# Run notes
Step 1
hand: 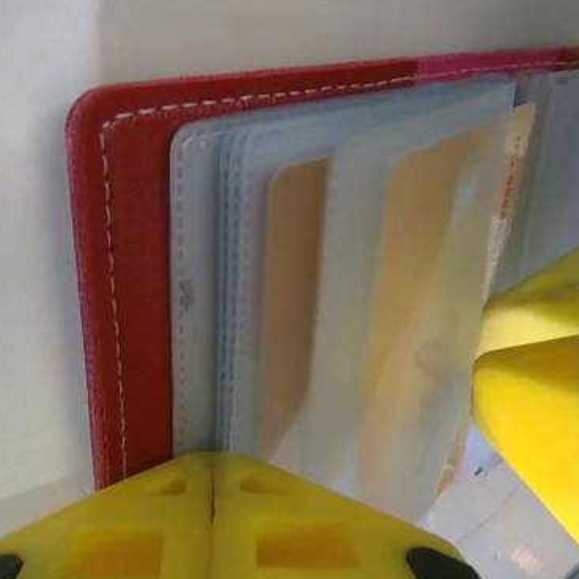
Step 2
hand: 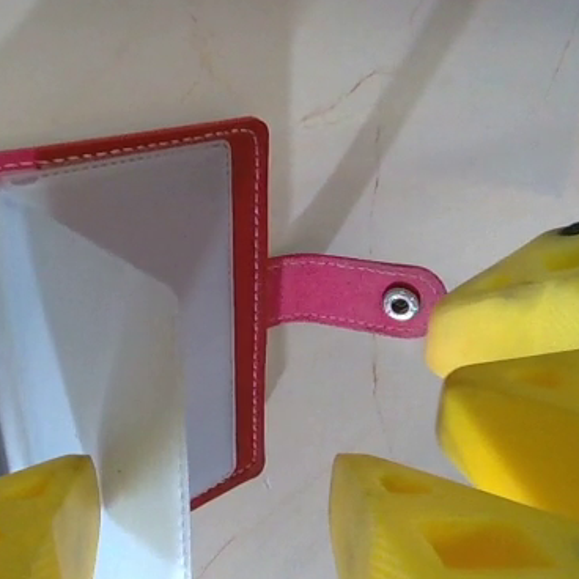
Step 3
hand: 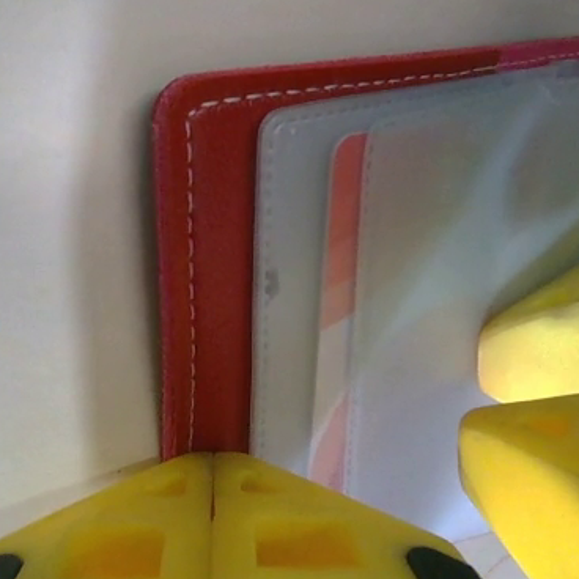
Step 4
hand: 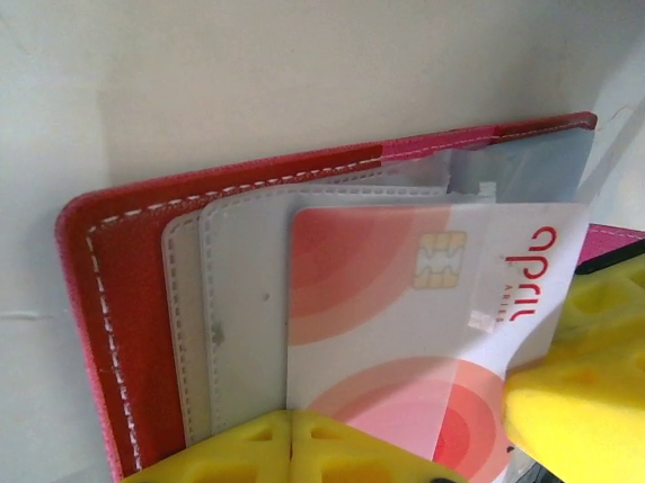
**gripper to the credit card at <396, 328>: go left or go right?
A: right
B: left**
A: right

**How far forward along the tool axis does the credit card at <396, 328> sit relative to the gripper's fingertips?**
0.7 cm.

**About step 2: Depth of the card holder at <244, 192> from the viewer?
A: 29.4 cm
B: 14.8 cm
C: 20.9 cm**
B: 14.8 cm

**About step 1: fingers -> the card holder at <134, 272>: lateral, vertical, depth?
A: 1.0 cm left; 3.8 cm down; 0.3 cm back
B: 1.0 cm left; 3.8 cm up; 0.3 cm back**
B: 1.0 cm left; 3.8 cm up; 0.3 cm back

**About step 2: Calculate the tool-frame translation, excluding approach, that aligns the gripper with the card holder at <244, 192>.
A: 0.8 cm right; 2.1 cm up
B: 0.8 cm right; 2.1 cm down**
A: 0.8 cm right; 2.1 cm up

